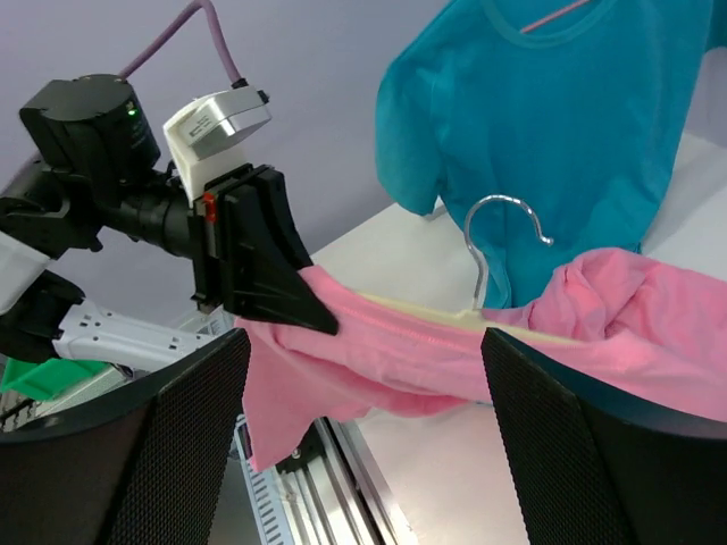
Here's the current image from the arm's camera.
i need the depth for pixel (481, 21)
Give it in inches.
About 18.6 in.
i need the depth for pixel (406, 98)
Give it in inches.
About 19.9 in.
i need the depth for pixel (378, 31)
Give it in inches.
About 27.3 in.
i need the depth for pixel (451, 374)
Give it in inches.
About 12.3 in.
i need the depth for pixel (19, 383)
Give it in inches.
About 30.2 in.
i need the depth for pixel (412, 283)
Give it in inches.
About 28.5 in.
Checking: how far is pixel (625, 227) from my camera right now? Give it in inches.
That's 23.8 in.
